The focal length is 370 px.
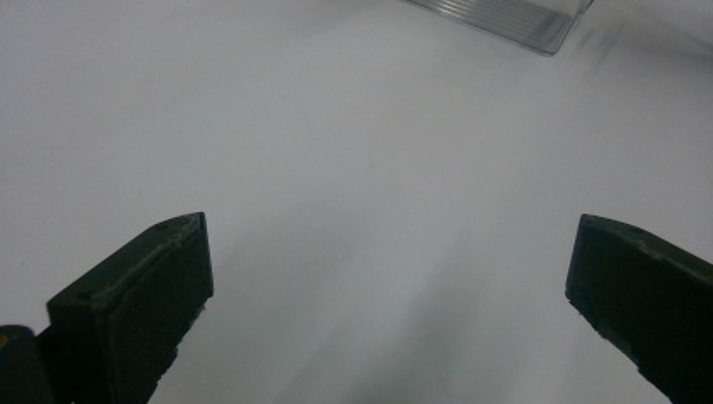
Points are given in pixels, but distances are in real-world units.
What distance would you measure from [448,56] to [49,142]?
0.27 metres

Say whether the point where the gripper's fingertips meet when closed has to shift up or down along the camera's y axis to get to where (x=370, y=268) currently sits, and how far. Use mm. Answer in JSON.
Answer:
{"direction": "down", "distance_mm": 23}

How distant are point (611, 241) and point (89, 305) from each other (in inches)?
3.86

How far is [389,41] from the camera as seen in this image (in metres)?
0.30

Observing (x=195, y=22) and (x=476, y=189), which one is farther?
(x=195, y=22)

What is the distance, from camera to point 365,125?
22.9 centimetres

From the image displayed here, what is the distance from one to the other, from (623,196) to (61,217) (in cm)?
29.5

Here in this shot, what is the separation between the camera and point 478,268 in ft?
0.56

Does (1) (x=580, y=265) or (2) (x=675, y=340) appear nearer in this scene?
(2) (x=675, y=340)

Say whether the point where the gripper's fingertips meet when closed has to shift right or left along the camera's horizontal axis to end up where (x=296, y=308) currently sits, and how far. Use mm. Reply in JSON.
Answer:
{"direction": "left", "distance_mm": 35}

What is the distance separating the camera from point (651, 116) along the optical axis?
260 mm

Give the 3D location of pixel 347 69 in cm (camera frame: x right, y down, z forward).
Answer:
(-0.7, -9.6, 26.5)

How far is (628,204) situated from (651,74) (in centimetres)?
16.4

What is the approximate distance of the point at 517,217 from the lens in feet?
0.63

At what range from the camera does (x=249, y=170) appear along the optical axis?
19.7cm

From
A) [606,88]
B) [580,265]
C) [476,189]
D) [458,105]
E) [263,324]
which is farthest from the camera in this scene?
[606,88]

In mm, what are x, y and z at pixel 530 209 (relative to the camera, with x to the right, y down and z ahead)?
(94, 4, 197)

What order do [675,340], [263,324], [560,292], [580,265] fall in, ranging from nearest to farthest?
[675,340], [580,265], [263,324], [560,292]

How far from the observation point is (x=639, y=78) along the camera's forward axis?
291mm

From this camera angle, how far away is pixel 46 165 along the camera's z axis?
188 millimetres

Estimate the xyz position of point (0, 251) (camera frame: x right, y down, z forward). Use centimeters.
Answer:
(-15.4, 2.1, 15.7)

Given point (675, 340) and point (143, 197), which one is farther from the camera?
point (143, 197)

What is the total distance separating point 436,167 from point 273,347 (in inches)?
5.10

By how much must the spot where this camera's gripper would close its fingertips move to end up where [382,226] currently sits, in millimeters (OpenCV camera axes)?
(3, 4, 69)

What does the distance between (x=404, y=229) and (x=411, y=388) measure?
7.2 cm

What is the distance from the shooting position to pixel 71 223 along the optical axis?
0.553ft

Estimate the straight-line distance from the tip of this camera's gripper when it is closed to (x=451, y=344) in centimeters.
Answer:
6.8
